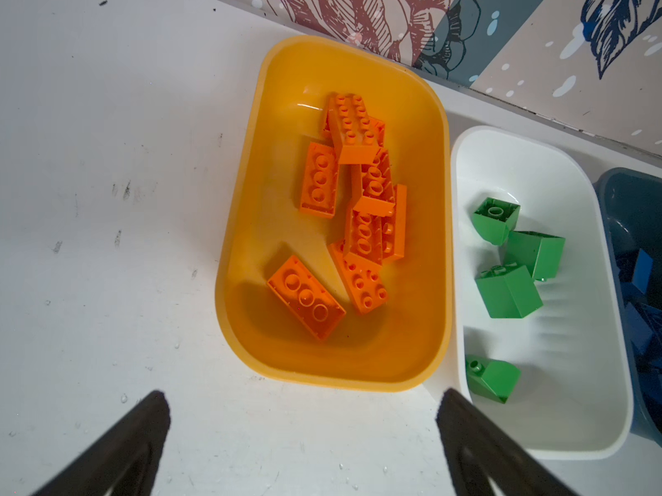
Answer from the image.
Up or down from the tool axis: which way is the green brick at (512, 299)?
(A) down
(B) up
A

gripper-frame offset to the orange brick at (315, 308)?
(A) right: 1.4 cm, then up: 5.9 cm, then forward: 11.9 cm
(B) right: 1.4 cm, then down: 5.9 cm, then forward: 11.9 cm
B

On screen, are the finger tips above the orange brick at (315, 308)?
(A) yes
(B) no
B

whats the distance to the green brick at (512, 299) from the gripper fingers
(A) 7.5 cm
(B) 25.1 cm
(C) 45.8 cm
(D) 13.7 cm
B

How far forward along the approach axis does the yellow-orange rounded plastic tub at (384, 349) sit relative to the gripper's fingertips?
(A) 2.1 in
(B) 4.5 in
B

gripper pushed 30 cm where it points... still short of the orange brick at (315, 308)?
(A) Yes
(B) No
B

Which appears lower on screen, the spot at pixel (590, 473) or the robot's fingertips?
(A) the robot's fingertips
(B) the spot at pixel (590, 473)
B

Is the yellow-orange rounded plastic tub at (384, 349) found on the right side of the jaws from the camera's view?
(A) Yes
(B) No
A

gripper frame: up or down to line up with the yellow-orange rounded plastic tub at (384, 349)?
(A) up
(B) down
B

